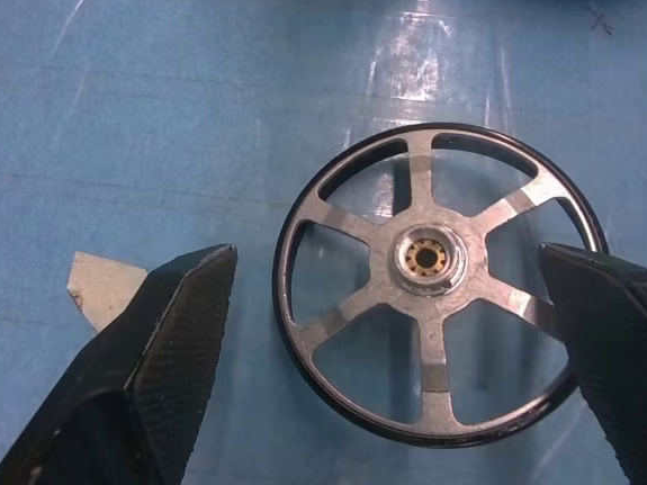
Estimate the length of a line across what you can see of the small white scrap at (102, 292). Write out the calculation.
Physical size ~ 2.2 cm
Edge pixels: (94, 328), (111, 260)
Apparent size = sqrt((111 - 94)**2 + (328 - 260)**2) = 70 px
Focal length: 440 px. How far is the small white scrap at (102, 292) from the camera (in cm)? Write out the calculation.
Distance = focal length * physical size / apparent size = 440 * 2.2 / 70 = 13.8 cm
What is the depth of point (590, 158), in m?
0.15
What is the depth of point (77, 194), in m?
0.15
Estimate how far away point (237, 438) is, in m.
0.12
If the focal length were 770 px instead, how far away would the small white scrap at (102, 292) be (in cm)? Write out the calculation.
Distance = focal length * physical size / apparent size = 770 * 2.2 / 70 = 24.2 cm
